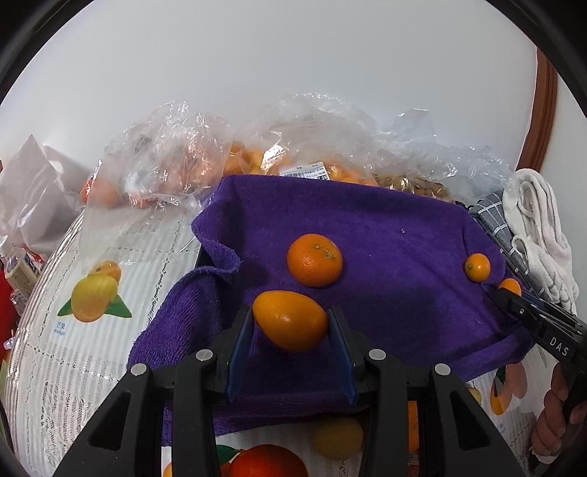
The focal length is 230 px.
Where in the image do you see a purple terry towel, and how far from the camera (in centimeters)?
[385, 235], 22.9 centimeters

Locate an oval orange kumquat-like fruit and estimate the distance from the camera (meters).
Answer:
[290, 320], 0.105 meters

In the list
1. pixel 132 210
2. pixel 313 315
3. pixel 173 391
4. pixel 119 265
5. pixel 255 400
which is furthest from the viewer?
pixel 132 210

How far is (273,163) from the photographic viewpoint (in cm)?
24.6

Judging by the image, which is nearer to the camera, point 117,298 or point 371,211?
point 117,298

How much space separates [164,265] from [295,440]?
165 mm

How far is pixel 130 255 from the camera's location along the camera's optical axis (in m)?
0.173

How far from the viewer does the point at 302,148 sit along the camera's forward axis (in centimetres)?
25.6

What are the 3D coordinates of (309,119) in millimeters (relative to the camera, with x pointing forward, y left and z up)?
(253, -25, 175)

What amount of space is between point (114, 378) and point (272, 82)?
1.246 ft

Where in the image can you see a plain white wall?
(294,55)

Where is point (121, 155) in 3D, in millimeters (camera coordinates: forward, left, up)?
(192, 198, 117)

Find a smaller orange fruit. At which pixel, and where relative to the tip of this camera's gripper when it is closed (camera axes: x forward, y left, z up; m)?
(477, 267), offset (0.052, -0.204, 0.021)

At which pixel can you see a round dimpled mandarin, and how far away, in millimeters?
[314, 259], 154 millimeters

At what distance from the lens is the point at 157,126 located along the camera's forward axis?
205 mm

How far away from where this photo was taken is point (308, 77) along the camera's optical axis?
0.839 ft

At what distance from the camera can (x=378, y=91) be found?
0.270 metres

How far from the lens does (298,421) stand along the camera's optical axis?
10.3cm

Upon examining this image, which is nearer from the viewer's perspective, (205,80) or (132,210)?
(132,210)

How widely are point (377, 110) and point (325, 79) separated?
0.096 meters

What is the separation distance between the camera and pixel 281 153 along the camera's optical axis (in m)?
0.248

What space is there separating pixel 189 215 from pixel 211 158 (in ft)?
0.228
